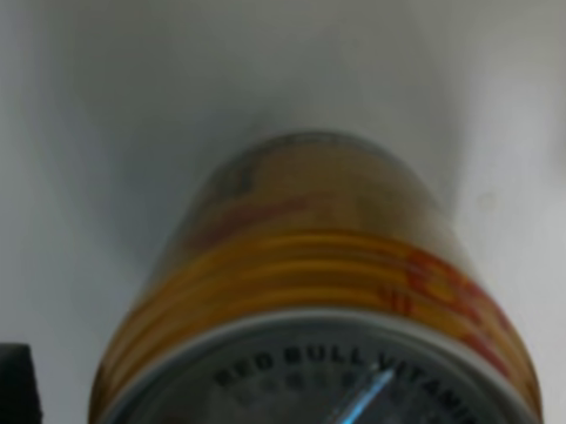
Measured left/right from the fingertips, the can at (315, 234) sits 0.4 centimetres left.
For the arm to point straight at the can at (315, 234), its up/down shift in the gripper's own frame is 3.9 centimetres up.
